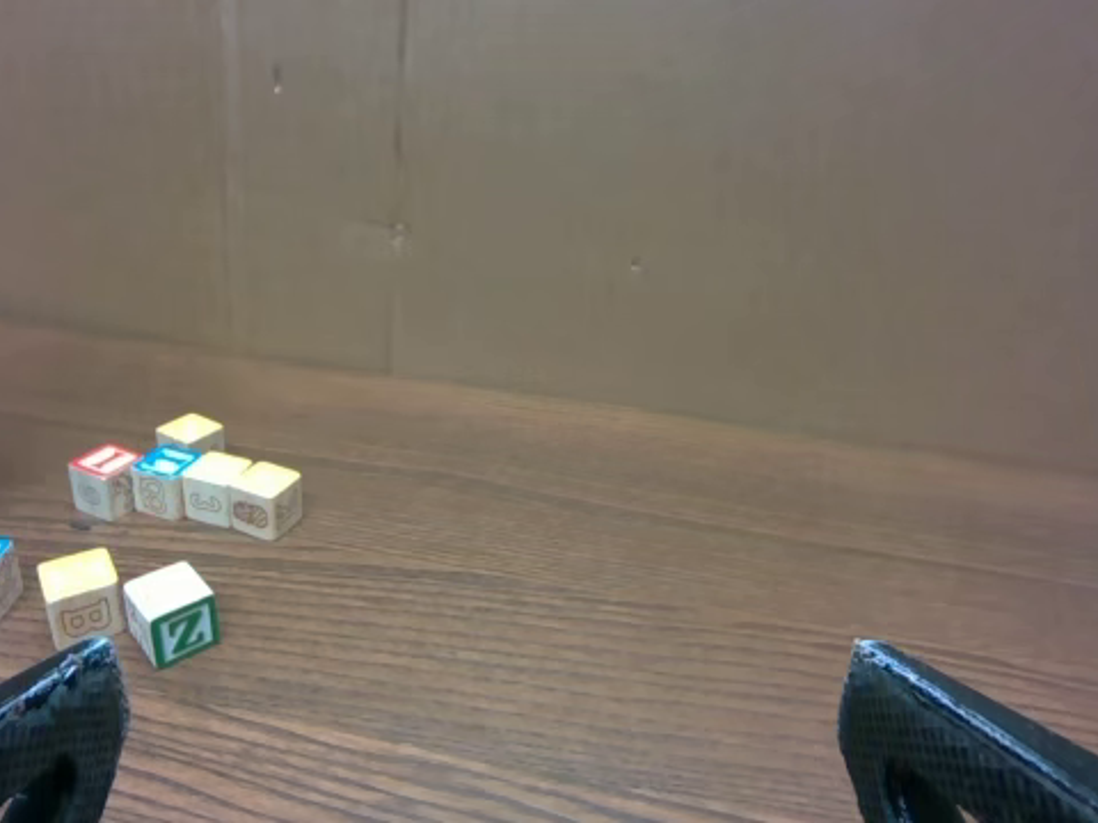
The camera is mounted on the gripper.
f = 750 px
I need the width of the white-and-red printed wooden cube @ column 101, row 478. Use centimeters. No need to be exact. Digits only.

3

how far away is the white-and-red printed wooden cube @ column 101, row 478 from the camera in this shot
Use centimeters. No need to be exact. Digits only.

41

